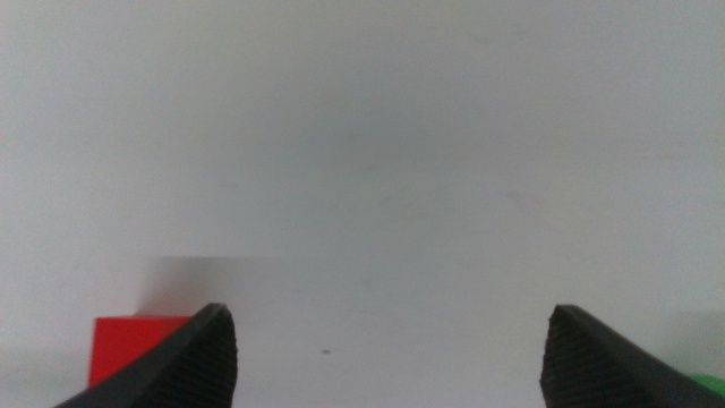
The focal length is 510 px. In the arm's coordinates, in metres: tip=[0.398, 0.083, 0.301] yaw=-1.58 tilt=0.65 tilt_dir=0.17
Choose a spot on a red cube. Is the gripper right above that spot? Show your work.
Red cube: pixel (130, 345)
Going straight down, the gripper lands at: (421, 352)
Offset right in the picture ~ -0.193 m
Offset up in the picture ~ 0.004 m
Picture right, in the arm's axes = (cos(yaw), sin(yaw)) = (cos(-1.58), sin(-1.58)) = (-0.009, -1.000)
Picture up, in the arm's axes = (-sin(yaw), cos(yaw)) = (1.000, -0.009)
Move = offset right * picture right + offset up * picture up = -0.193 * (-0.009, -1.000) + 0.004 * (1.000, -0.009) = (0.006, 0.193) m
New position = tip + move = (0.398, 0.083) + (0.006, 0.193) = (0.404, 0.276) m
Length of the move = sqrt(0.006**2 + 0.193**2) = 0.193 m
Lined up (within 0.02 m)? 0.193 >= 0.02, so no
